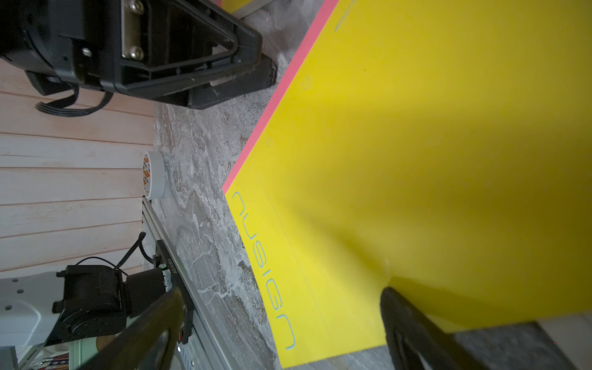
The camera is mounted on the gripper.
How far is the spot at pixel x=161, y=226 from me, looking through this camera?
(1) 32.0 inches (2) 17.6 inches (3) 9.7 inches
2
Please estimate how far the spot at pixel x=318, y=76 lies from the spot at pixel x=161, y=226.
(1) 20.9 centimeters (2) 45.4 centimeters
2
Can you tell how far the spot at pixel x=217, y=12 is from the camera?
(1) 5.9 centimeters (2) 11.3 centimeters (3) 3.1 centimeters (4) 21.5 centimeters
2
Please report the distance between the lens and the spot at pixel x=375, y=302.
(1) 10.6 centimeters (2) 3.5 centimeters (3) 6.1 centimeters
1
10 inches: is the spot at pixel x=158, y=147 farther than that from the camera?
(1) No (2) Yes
2
